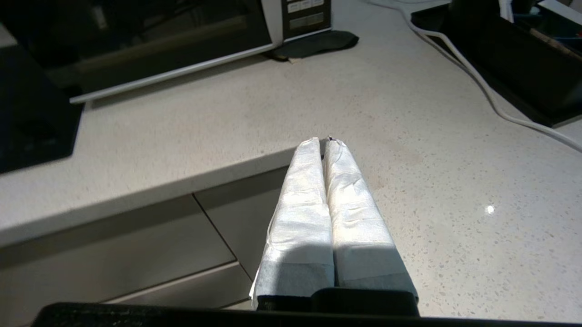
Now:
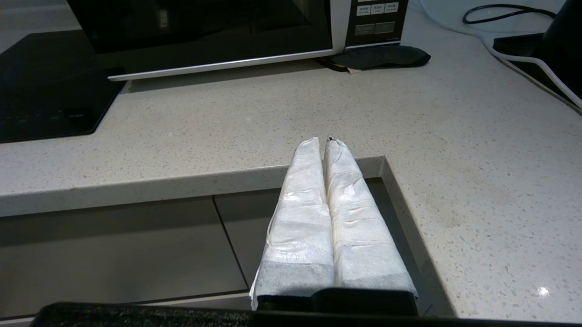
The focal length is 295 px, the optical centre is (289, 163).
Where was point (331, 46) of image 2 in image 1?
[270, 41]
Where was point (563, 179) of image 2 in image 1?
[457, 137]
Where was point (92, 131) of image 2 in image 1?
[70, 154]
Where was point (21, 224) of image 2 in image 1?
[30, 247]
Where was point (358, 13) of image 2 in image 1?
[289, 10]
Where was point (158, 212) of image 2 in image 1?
[149, 214]
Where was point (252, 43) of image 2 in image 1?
[199, 50]
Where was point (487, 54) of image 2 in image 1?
[406, 28]
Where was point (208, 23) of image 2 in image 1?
[156, 39]
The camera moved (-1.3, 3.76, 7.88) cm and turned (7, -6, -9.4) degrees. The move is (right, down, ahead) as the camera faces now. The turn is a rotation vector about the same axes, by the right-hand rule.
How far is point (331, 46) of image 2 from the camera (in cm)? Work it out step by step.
Same point in image 1: (270, 41)
Lens distortion: small
Without the rotation = (270, 41) rotated by (-7, 6, 9.4) degrees = (317, 82)
Shift in y = 82 − 46 = 36 px
Pixels from centre = 82 − 163 = -81 px
Depth = (focal length × move down − pixels from centre × move ahead) / shift = (295 × 3.76 − (-81) × 7.88) / 36 = (1109.2 − (-638.28)) / 36 = 1747.48 / 36 = 48.5 cm
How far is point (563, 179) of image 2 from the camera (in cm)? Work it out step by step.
Same point in image 1: (457, 137)
Lens distortion: too large to triangulate
Depth by eye ≈ 30.8 cm
